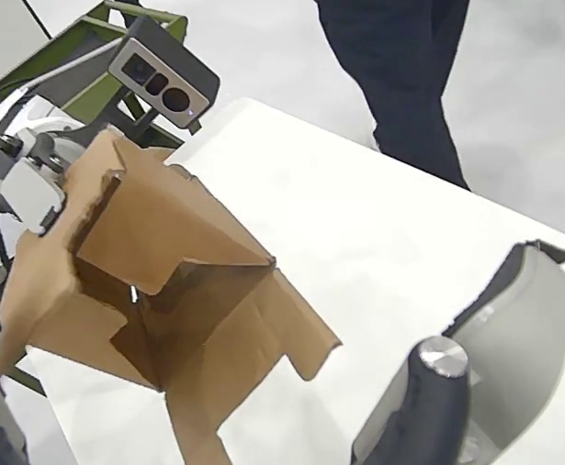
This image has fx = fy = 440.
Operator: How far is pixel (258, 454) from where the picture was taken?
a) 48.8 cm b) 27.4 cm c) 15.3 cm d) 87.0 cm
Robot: a)
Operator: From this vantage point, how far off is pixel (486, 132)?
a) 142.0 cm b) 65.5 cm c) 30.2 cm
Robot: a)
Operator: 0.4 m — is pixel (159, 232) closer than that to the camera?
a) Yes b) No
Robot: a)
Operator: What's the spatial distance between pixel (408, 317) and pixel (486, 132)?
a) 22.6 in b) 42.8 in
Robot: b)
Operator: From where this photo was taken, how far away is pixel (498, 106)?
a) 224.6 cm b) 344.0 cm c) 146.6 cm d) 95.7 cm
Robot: c)
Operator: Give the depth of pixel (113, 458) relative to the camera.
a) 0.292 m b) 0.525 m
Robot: b)
